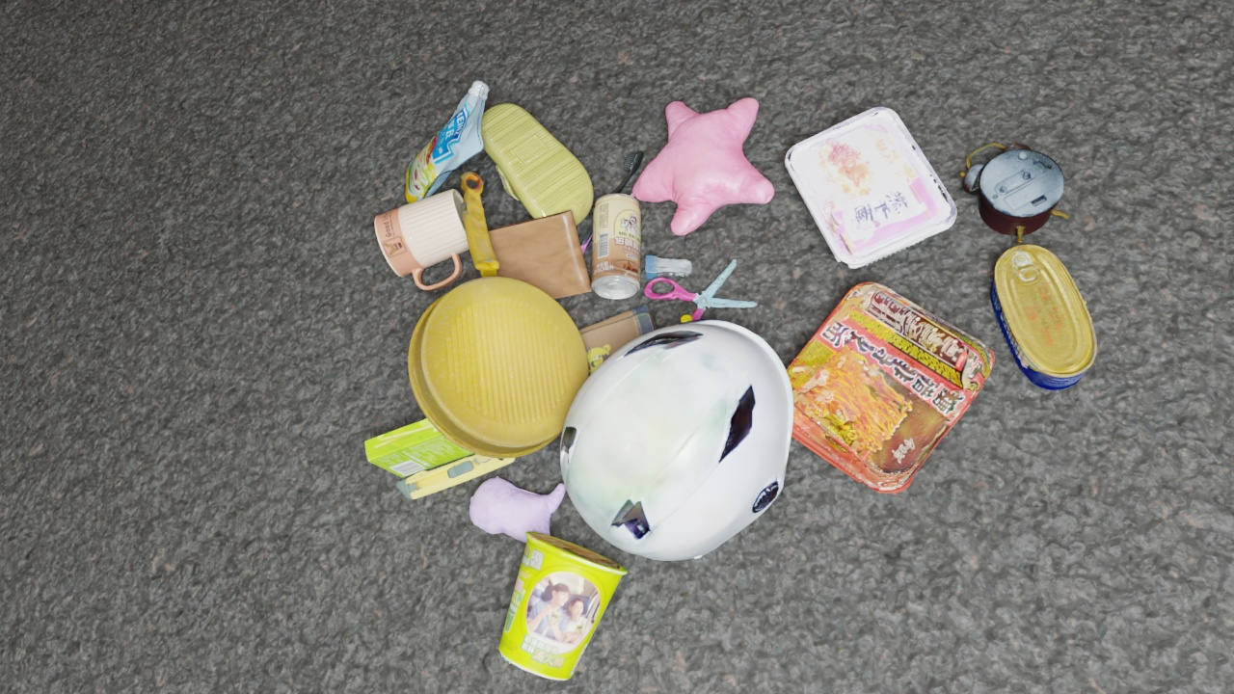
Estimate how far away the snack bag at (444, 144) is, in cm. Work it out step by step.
Edges: (488, 90), (405, 198)
Actual size ~ 17.2 cm
Size in pixels = sqrt((488 - 405)**2 + (198 - 90)**2) = 136 px
Focal length ~ 880 px
Distance = focal length * actual size / size in pixels = 880 * 17.2 / 136 = 111.3 cm
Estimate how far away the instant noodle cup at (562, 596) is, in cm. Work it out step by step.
Edges: (578, 544), (524, 670)
Actual size ~ 13.9 cm
Size in pixels = sqrt((578 - 524)**2 + (670 - 544)**2) = 137 px
Distance = focal length * actual size / size in pixels = 880 * 13.9 / 137 = 89.3 cm
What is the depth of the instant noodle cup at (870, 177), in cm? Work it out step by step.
Edges: (836, 124), (905, 249)
Actual size ~ 16.0 cm
Size in pixels = sqrt((905 - 836)**2 + (249 - 124)**2) = 143 px
Distance = focal length * actual size / size in pixels = 880 * 16.0 / 143 = 98.5 cm
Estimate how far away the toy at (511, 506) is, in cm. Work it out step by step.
Edges: (470, 500), (557, 508)
Actual size ~ 9.8 cm
Size in pixels = sqrt((557 - 470)**2 + (508 - 500)**2) = 87 px
Distance = focal length * actual size / size in pixels = 880 * 9.8 / 87 = 99.1 cm
